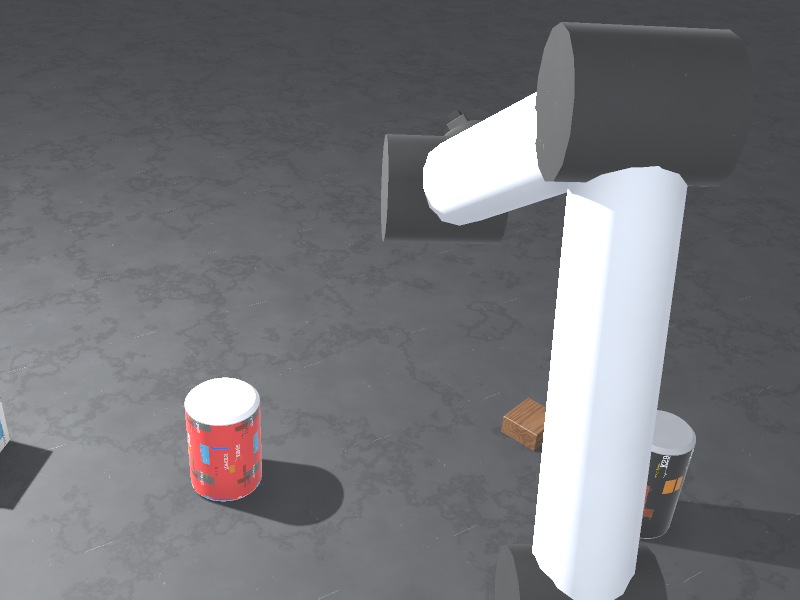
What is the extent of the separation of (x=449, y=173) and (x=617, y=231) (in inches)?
7.40

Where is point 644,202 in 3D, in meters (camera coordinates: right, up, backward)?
(0.137, 0.055, -0.498)

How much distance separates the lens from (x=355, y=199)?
5.029 feet

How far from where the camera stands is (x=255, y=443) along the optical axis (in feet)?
2.96

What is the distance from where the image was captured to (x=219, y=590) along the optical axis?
82.5cm

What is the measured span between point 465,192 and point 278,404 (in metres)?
0.49

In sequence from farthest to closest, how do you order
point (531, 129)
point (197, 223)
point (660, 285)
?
1. point (197, 223)
2. point (531, 129)
3. point (660, 285)

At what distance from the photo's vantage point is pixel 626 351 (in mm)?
524

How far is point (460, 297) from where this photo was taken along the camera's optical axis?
128.5cm

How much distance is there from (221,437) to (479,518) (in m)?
0.28

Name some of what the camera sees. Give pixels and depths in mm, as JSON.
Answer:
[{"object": "block", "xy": [526, 424], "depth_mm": 1016}]

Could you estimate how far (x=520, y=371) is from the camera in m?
1.14

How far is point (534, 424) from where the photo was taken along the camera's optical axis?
3.336 feet

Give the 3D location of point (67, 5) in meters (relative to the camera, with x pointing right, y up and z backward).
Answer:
(-0.909, 0.805, -2.433)

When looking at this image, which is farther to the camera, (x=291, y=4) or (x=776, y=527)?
(x=291, y=4)

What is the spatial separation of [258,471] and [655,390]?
50.4 cm

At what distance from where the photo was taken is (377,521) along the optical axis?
2.984ft

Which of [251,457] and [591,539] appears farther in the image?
[251,457]
